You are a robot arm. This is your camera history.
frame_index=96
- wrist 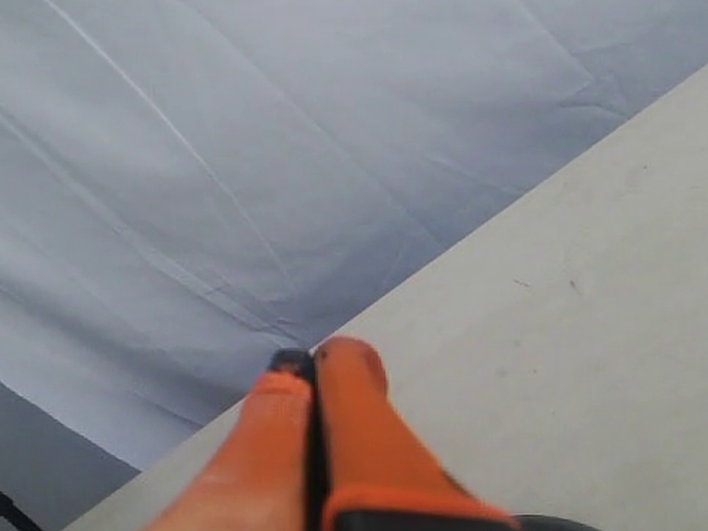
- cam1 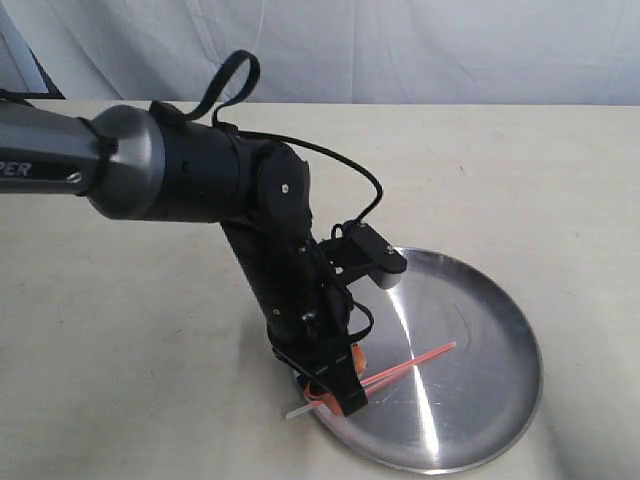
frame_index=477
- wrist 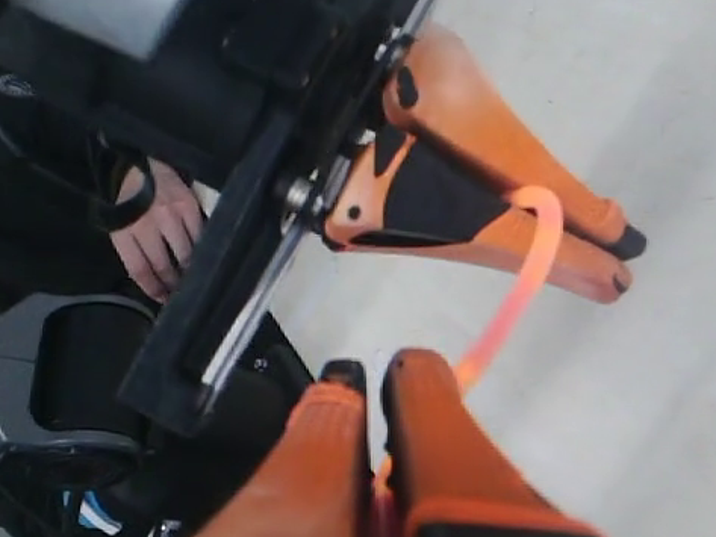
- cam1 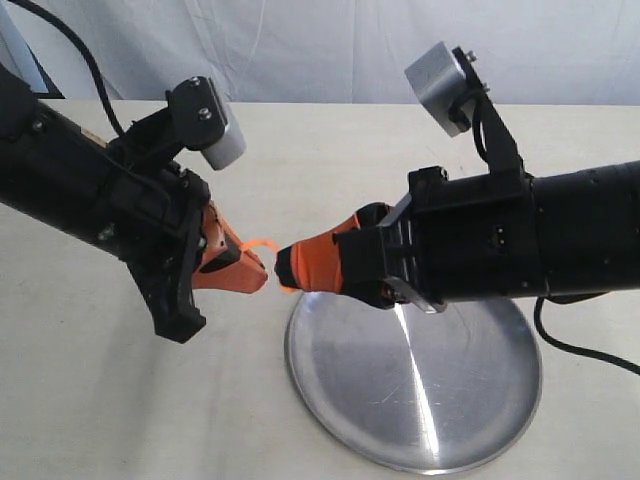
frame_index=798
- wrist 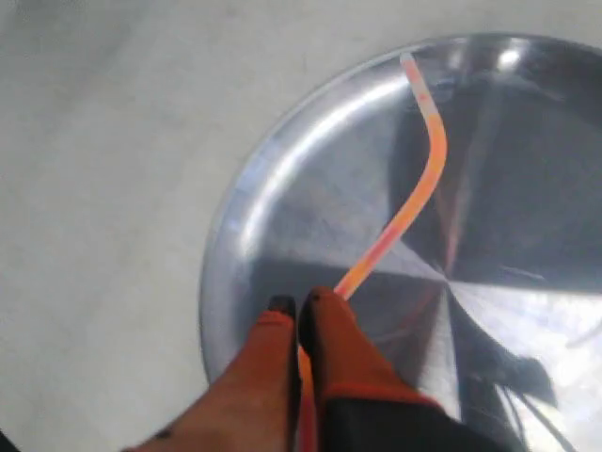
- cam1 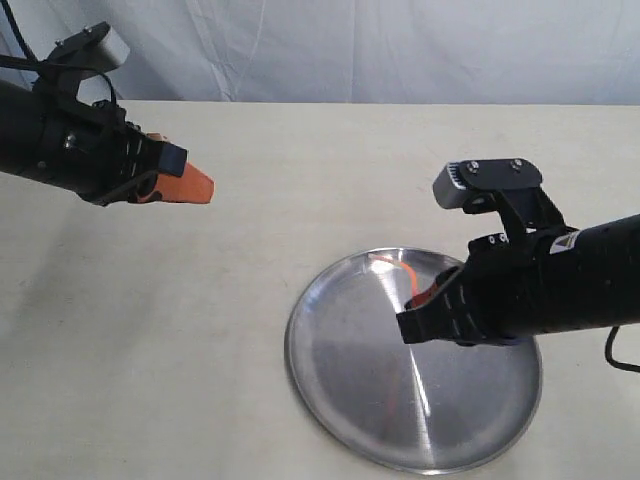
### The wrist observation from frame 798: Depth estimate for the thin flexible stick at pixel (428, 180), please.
25.3 cm

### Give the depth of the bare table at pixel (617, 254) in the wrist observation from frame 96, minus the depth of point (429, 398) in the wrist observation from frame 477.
42.9 cm

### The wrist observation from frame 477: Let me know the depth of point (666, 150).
39.5 cm

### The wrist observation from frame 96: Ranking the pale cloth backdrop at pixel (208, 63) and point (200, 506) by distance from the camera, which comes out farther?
the pale cloth backdrop at pixel (208, 63)

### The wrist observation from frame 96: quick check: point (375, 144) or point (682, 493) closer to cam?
point (682, 493)

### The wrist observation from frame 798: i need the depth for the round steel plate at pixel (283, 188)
27.4 cm

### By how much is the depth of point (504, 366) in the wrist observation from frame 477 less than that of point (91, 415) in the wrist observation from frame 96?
68.8 cm

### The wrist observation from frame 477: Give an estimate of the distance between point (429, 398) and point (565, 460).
29.7 cm

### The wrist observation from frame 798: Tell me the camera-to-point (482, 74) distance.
25.4 cm

